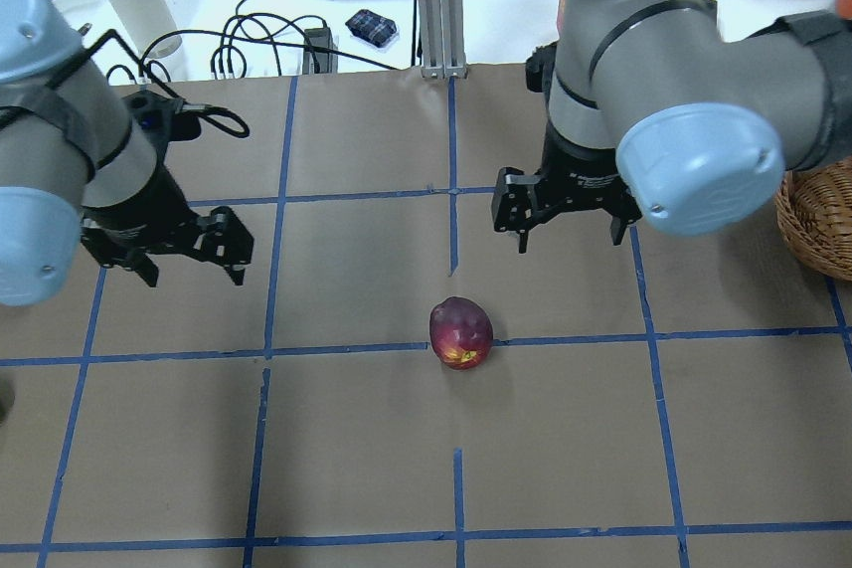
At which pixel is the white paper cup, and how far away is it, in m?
(146, 20), 1.168 m
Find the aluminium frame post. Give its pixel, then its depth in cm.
(442, 52), 102.6 cm
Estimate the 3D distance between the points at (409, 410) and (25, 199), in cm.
51.9
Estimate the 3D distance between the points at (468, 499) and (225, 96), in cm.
73.6
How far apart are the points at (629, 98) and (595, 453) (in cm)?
51.3
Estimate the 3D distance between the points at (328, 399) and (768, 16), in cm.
100.5
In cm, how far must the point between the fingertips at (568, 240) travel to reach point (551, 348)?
21.7
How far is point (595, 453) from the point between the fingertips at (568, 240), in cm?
27.1
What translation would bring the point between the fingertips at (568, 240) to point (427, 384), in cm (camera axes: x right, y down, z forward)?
-14.1, 14.9, 18.5
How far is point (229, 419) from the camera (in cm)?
86.4
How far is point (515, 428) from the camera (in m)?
0.831
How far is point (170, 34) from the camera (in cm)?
119.7
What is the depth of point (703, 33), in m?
0.377
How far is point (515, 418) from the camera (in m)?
0.838
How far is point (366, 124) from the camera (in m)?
1.040
